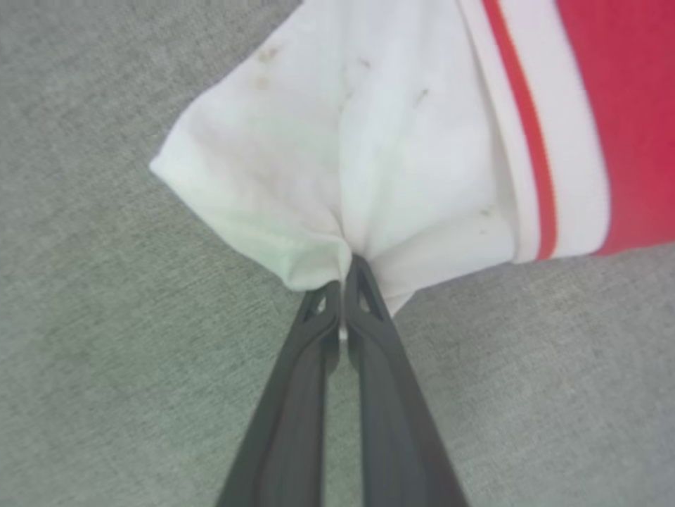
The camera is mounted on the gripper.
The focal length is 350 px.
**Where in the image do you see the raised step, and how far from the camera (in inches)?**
No raised step in view.

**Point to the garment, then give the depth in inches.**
column 361, row 141, 4 inches

